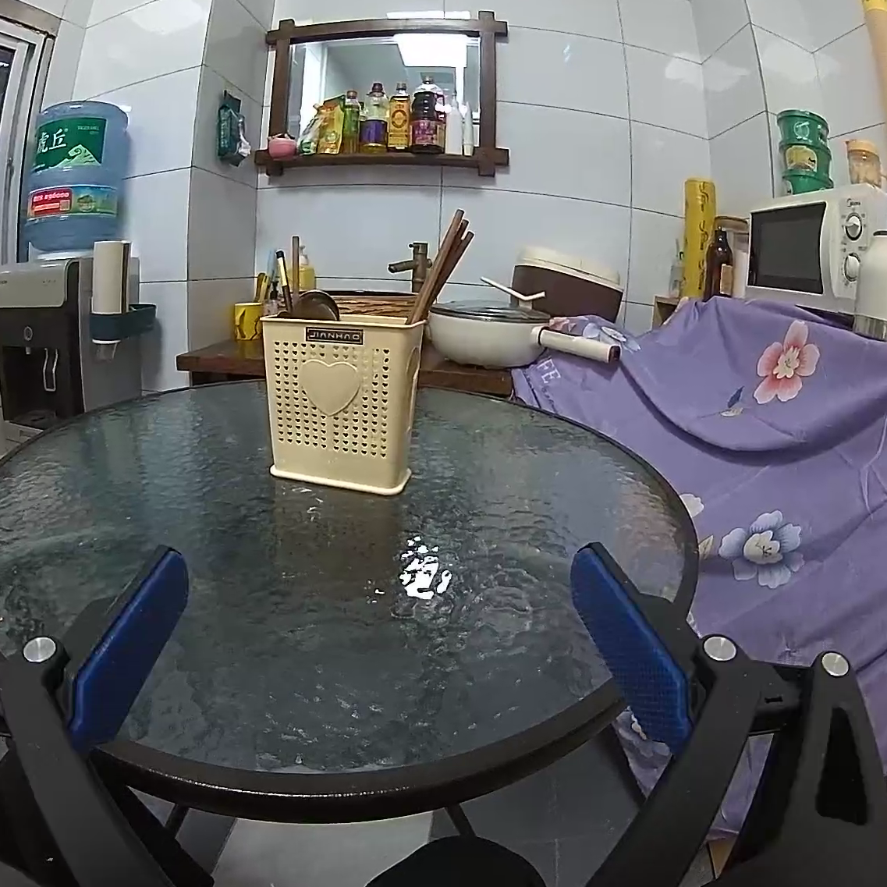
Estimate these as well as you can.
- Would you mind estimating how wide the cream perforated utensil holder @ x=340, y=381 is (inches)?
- Just about 5.4 in.
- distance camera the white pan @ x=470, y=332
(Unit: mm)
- Approximately 996 mm.
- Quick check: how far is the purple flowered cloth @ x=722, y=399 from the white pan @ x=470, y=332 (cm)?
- I'd say 54.1 cm.
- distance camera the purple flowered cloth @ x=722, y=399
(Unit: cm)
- Roughly 73.8 cm.
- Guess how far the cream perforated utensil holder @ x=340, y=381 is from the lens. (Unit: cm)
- Roughly 42.0 cm.
